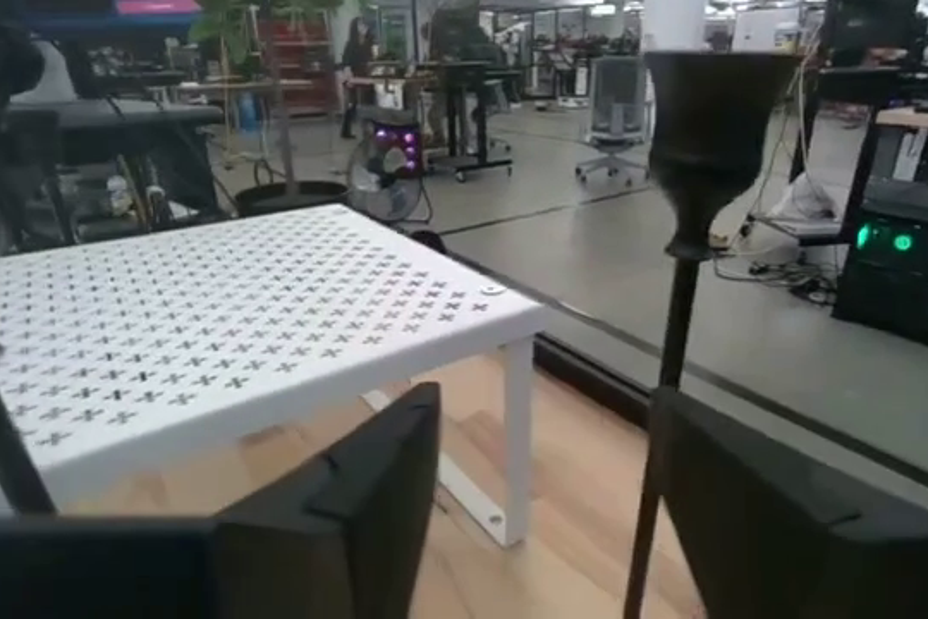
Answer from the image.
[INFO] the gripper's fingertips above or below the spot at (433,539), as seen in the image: above
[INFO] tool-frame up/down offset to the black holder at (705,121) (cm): 5.2 up
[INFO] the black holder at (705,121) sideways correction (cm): 3.4 to the right
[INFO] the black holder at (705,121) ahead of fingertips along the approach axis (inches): 1.2
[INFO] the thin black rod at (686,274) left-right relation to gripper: right
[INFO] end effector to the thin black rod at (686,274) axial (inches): 1.5
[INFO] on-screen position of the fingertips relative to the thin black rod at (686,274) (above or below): below
